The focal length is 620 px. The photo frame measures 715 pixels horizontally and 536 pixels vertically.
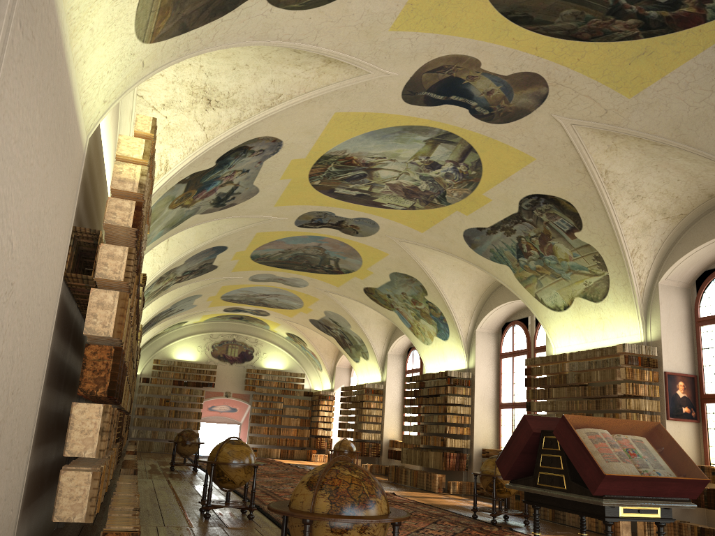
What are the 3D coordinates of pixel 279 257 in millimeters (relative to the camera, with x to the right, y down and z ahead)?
(-2728, -813, 21689)

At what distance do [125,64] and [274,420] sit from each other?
30711 millimetres

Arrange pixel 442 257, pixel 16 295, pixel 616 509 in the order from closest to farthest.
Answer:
pixel 16 295, pixel 616 509, pixel 442 257

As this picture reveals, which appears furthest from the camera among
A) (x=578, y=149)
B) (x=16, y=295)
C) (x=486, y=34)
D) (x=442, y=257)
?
(x=442, y=257)

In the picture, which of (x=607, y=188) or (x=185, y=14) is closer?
(x=185, y=14)

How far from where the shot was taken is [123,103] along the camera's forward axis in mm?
9530

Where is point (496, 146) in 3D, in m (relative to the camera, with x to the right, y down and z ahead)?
(2.79, -2.67, 12.38)

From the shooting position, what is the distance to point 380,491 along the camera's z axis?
5.42m

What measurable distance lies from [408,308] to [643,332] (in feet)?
32.9

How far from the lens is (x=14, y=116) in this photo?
317 cm

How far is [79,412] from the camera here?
19.0 feet

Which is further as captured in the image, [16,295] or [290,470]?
[290,470]

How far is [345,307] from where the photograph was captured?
87.0ft

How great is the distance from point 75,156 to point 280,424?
30954mm

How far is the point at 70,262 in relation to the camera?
255 inches

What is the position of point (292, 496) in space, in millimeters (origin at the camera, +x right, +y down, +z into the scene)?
(-567, 1900, 5439)

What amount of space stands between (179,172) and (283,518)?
6603 millimetres

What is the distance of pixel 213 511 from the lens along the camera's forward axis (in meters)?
12.0

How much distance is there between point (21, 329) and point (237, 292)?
77.4 ft

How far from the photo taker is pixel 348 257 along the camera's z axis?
2092 centimetres

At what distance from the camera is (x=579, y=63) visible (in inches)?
378

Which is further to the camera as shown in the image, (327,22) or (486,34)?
(486,34)

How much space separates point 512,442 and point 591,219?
7.60 m
